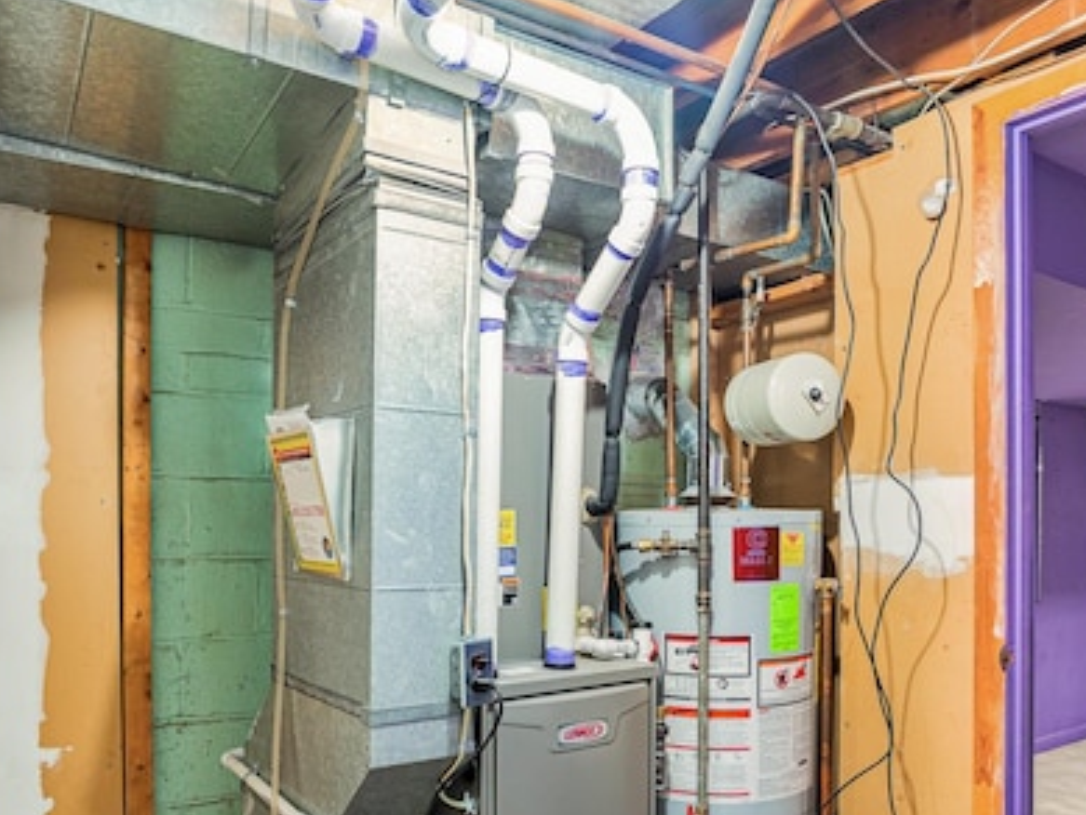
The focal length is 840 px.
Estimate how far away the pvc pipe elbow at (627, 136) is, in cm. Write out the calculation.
Edge pixels: (606, 84), (654, 181)
Real size ≈ 24.6 cm
Apparent size = sqrt((654 - 606)^2 + (181 - 84)^2) = 108 px
Depth = focal length * real size / apparent size = 840 * 24.6 / 108 = 191.3 cm
